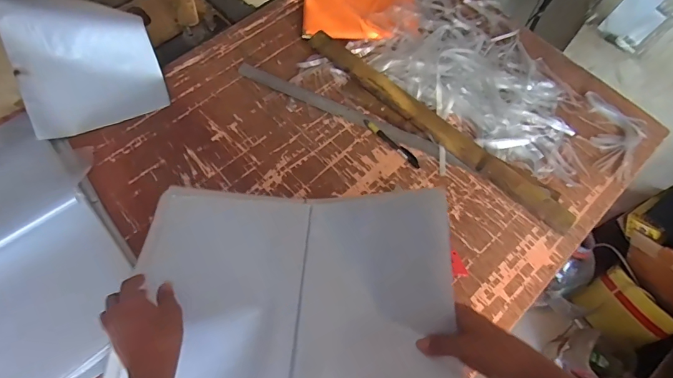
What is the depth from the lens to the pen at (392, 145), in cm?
73.9
